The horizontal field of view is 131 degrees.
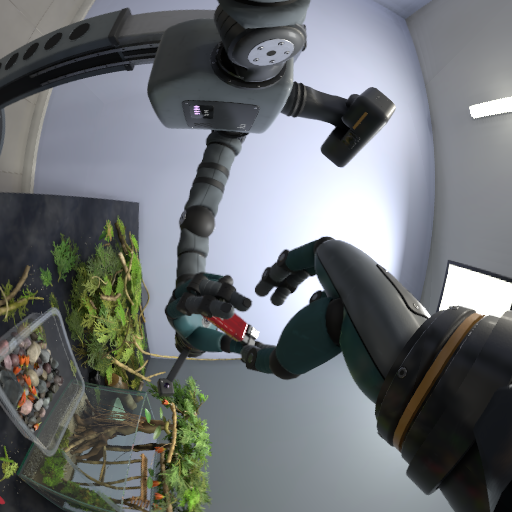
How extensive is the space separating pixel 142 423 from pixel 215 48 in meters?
0.665

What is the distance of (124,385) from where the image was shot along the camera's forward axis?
0.525 meters

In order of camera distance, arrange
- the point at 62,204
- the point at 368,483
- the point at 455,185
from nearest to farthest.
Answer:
1. the point at 62,204
2. the point at 368,483
3. the point at 455,185

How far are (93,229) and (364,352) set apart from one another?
624 millimetres

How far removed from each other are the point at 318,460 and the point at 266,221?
37.85 inches

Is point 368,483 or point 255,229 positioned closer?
point 368,483

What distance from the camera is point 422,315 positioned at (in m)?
0.070

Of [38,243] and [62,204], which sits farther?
[62,204]

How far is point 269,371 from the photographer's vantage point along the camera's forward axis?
12.6 cm

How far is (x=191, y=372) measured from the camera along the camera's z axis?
93.6 cm

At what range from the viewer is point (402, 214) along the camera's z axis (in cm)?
111.9

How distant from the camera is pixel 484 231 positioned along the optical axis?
79.0 cm

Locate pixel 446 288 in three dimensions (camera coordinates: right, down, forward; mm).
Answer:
(977, 167, 851)

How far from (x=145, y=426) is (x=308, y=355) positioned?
44.6cm

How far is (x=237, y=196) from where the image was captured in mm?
931

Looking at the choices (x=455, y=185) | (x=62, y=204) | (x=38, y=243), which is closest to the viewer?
(x=38, y=243)

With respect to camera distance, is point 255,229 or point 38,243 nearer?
point 38,243

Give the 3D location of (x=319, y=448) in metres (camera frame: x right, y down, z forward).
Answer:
(0.217, 0.657, 0.545)

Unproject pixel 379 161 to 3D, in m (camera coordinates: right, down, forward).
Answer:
(0.678, -0.519, 1.027)

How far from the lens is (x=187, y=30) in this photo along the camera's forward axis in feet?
0.672

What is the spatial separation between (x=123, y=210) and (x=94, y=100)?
0.670 metres

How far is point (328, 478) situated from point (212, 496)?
349mm

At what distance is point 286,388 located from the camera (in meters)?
0.875
